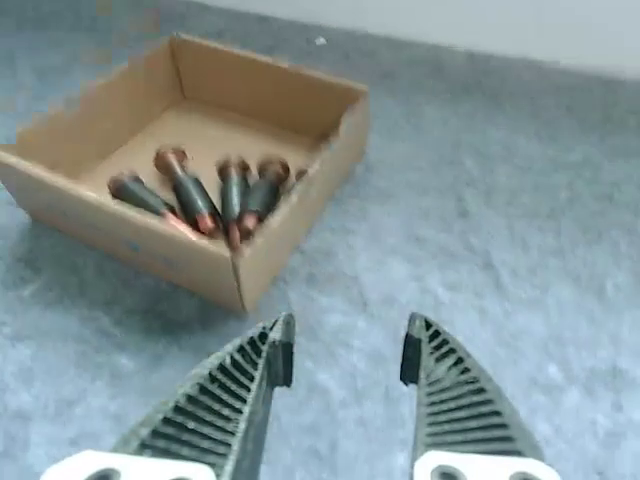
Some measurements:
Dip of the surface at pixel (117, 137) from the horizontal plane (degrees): 90°
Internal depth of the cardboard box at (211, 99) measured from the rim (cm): 5.1 cm
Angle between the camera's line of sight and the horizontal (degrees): 49°
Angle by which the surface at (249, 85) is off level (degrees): 89°
